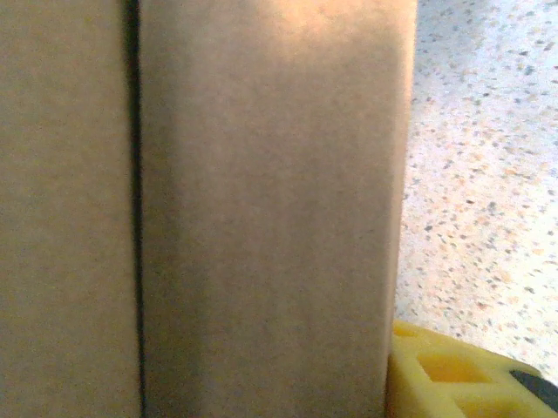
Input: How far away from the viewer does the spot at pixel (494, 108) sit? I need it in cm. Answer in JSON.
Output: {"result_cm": 18.2}
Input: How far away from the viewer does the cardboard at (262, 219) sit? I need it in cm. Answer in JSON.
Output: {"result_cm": 5.4}
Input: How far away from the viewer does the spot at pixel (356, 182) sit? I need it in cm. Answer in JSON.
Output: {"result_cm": 5.5}
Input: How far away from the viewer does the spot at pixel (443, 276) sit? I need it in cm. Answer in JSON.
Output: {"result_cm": 20.1}
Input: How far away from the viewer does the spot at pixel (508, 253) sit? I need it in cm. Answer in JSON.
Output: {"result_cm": 17.3}
